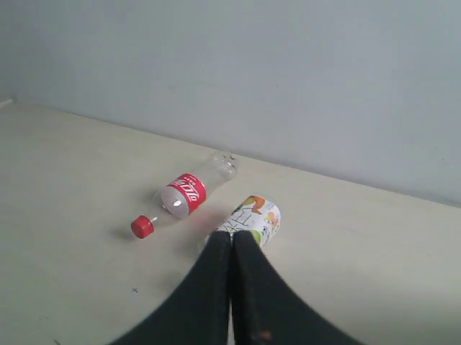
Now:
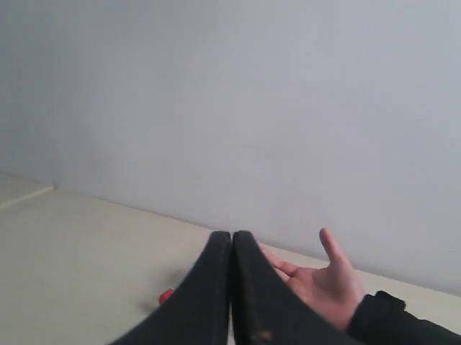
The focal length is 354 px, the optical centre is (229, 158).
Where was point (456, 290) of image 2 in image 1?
[445, 199]
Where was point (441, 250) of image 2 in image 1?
[435, 160]
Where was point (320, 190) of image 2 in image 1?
[308, 98]
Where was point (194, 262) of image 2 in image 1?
[172, 182]
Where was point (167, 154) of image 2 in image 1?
[133, 60]
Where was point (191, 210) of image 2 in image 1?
[167, 124]
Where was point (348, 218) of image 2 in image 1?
[337, 129]
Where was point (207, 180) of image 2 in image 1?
[182, 90]
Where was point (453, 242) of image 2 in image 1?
[449, 151]
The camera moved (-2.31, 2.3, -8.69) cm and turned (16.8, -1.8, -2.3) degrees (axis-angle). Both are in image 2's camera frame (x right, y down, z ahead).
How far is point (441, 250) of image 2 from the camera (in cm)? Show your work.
Same point in image 1: (435, 160)
Lens distortion: small
Without the rotation = (435, 160) rotated by (-16.8, 1.8, 2.3) degrees = (459, 278)
Disparity in y = 278 − 250 = 28 px
Pixels from centre = 278 − 158 = 120 px
Depth = (focal length × move down − pixels from centre × move ahead) ÷ disparity = (354 × 2.3 − 120 × (-8.69)) ÷ 28 = (814.2 − (-1042.8)) ÷ 28 = 1857 ÷ 28 = 66.3 cm
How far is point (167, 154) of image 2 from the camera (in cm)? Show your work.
Same point in image 1: (133, 60)
Lens distortion: small
Without the rotation = (133, 60) rotated by (-16.8, 1.8, 2.3) degrees = (150, 163)
Disparity in x = 150 − 167 = -17 px
Pixels from centre = 150 − 229 = -79 px
Depth = (focal length × move right − pixels from centre × move ahead) ÷ disparity = (354 × (-2.31) − (-79) × (-8.69)) ÷ (-17) = (-817.74 − 686.51) ÷ (-17) = -1504.25 ÷ (-17) = 88.5 cm
